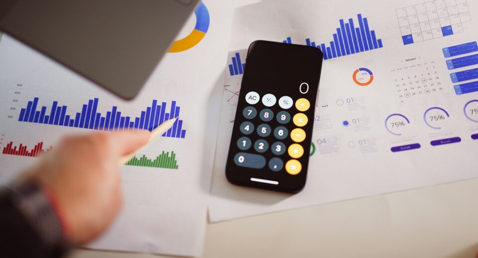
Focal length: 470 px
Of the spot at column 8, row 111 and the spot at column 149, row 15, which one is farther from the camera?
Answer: Of the two, the spot at column 149, row 15 and the spot at column 8, row 111, the farther is the spot at column 8, row 111.
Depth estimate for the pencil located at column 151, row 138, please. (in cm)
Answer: Looking through the camera, the pencil located at column 151, row 138 is about 41.1 centimetres away.
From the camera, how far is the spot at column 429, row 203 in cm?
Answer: As far as I can tell, the spot at column 429, row 203 is 41.9 centimetres from the camera.
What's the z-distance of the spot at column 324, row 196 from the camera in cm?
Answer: In this image, the depth of the spot at column 324, row 196 is roughly 42.5 centimetres.
